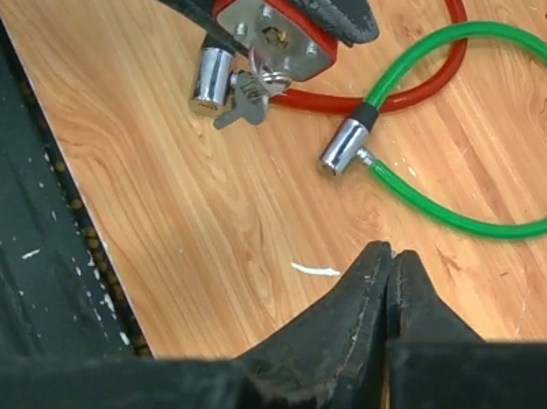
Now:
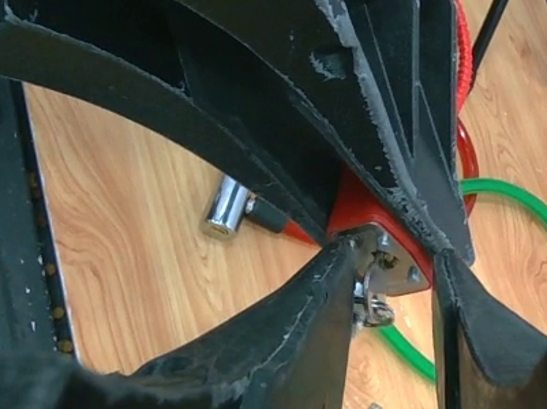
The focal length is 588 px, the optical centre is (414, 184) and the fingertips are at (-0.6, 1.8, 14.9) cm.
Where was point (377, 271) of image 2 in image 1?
[272, 50]
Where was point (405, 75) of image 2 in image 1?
out of view
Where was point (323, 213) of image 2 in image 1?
[209, 0]
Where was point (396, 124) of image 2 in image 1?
out of view
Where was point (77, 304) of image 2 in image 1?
[90, 193]
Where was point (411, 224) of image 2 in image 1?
out of view
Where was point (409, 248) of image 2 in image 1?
[297, 20]
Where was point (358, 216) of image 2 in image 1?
out of view
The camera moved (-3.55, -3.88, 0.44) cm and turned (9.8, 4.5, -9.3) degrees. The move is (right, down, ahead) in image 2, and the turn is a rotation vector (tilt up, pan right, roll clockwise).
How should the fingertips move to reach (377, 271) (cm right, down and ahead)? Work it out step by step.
Same point in image 1: (272, 50)
Lens distortion: small
Without the rotation = (272, 50) rotated by (-9.8, -4.5, 9.3) degrees = (242, 126)
Disparity in y = 126 − 271 = -145 px
Pixels from centre = 126 − 184 = -58 px
Depth = (focal length × move down − pixels from centre × move ahead) ÷ disparity = (588 × (-3.88) − (-58) × 0.44) ÷ (-145) = (-2281.44 − (-25.52)) ÷ (-145) = -2255.92 ÷ (-145) = 15.6 cm
Right of the camera = (x − centre x) × depth ÷ focal length = (377 − 414) × 15.6 ÷ 588 = -1.0 cm
Down from the camera = (y − centre y) × depth ÷ focal length = (271 − 184) × 15.6 ÷ 588 = 2.3 cm
Offset = (right, down, depth) − fingertips = (-1.0, 2.3, 15.6) − (-0.6, 1.8, 14.9) = (-0.4, 0.5, 0.7) cm
Between the fingers? yes
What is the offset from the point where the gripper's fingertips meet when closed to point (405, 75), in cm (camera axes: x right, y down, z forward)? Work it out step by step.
Same point in image 1: out of view, so can't triangulate
Estimated depth ≈ 14.4 cm
Right of the camera = (x − centre x) × depth ÷ focal length = (405 − 414) × 14.4 ÷ 588 = -0.2 cm
Down from the camera = (y − centre y) × depth ÷ focal length = (75 − 184) × 14.4 ÷ 588 = -2.7 cm
Offset = (right, down, depth) − fingertips = (-0.2, -2.7, 14.4) − (-0.6, 1.8, 14.9) = (0.4, -4.5, -0.5) cm
Between the fingers? no
